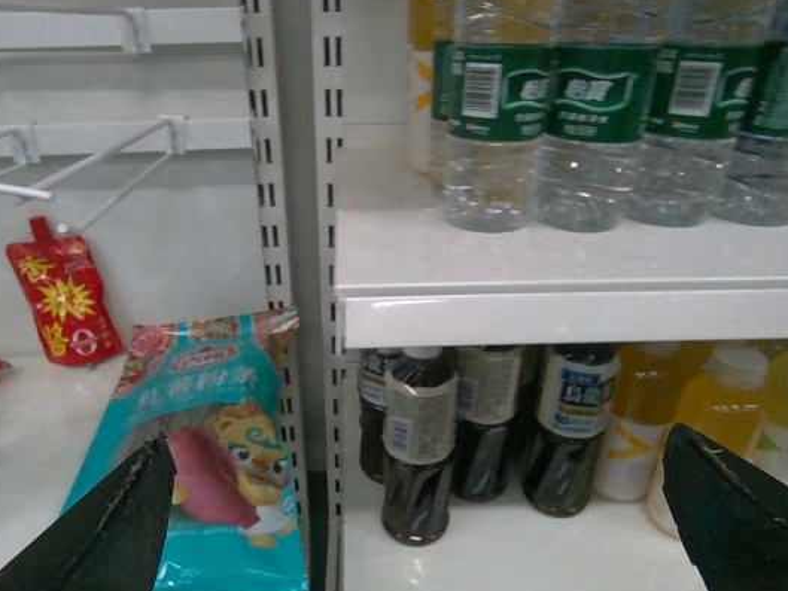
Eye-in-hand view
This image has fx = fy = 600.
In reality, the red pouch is 0.09 m wide.
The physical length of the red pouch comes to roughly 0.18 m.
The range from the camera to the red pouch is 0.69 m.
